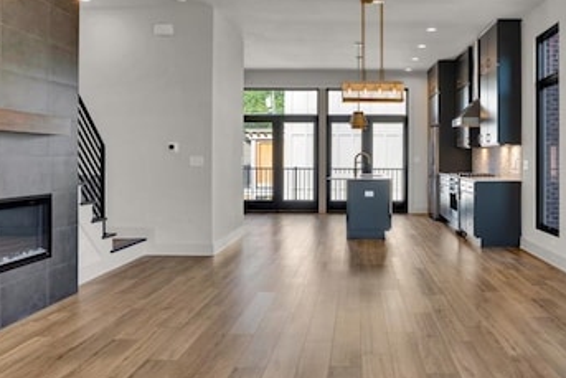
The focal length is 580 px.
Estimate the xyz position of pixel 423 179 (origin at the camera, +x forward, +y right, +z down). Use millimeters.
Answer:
(12386, 3074, -217)

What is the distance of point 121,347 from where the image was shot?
12.4 feet

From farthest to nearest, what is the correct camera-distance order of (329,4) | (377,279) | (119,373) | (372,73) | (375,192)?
1. (372,73)
2. (375,192)
3. (329,4)
4. (377,279)
5. (119,373)

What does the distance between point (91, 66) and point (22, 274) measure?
149 inches

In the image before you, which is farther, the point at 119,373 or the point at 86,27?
the point at 86,27

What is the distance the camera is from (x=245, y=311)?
4.57 m

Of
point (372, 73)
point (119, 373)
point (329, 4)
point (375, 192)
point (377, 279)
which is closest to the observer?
point (119, 373)

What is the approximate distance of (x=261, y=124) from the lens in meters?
12.7

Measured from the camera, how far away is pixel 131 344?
3842 mm

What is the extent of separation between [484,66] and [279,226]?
14.3 ft

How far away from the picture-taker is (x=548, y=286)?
16.8 feet

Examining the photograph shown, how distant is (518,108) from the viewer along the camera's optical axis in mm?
7477

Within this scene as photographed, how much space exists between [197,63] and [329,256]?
9.49 feet

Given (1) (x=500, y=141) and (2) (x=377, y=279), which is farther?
(1) (x=500, y=141)

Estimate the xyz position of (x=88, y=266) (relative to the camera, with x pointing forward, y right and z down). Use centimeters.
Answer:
(607, -189, 76)

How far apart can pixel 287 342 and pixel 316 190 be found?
8988 millimetres

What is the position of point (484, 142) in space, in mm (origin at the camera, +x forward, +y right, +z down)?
(8375, 3017, -692)

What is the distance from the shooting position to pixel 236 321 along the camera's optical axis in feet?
14.1

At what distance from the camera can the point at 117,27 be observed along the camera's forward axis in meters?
7.63

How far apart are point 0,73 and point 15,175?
0.73 m

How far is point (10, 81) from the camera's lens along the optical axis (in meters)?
4.44

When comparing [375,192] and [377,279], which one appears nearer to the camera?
[377,279]

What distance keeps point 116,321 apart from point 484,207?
5026 millimetres
